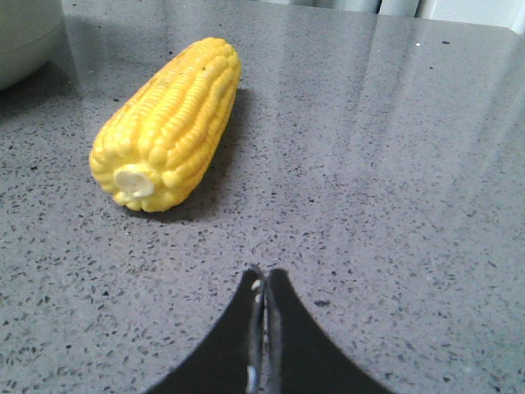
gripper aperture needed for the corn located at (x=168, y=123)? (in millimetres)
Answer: about 50 mm
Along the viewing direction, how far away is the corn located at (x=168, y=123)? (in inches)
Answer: about 7.1 in
